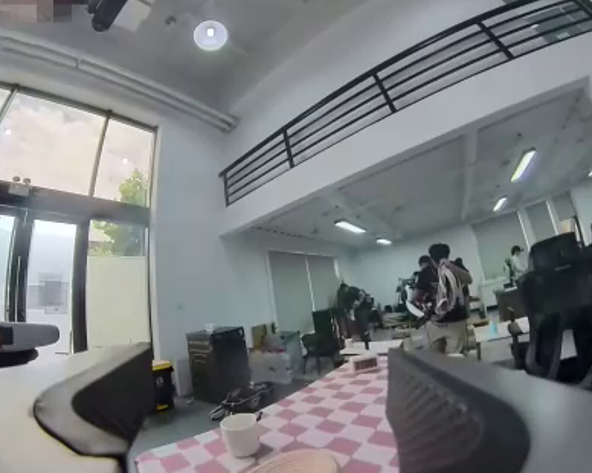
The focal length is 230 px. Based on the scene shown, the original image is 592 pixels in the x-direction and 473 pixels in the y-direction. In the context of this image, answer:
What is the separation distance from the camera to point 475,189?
161.10 inches

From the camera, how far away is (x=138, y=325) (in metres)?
2.613

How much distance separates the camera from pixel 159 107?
11.539 ft

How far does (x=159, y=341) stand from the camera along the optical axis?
2568 millimetres

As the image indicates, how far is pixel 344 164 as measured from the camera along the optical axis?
2601mm

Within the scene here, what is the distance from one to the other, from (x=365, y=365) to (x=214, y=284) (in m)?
3.058

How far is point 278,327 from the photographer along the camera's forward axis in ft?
14.679

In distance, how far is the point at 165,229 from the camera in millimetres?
3128

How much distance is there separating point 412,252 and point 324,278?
2.574m

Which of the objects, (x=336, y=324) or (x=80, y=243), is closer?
(x=80, y=243)

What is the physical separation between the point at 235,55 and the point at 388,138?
150.63 inches

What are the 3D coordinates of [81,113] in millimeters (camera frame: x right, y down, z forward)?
(-3442, -2075, 2573)

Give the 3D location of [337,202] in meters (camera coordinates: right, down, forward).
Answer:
(0.648, -0.526, 3.543)

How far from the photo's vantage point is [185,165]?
3720 mm

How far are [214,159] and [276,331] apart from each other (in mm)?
3637

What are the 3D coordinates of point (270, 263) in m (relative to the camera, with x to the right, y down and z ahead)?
(-0.527, 0.570, 4.870)

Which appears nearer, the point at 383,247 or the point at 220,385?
the point at 220,385

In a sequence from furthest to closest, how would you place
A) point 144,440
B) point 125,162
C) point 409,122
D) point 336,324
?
point 336,324 → point 125,162 → point 409,122 → point 144,440

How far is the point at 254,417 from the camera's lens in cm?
51.1

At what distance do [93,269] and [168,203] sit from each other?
1.488 metres

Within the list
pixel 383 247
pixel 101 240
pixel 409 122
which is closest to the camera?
pixel 409 122

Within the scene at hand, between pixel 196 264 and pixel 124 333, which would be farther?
pixel 196 264

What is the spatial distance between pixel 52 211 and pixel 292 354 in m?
4.235
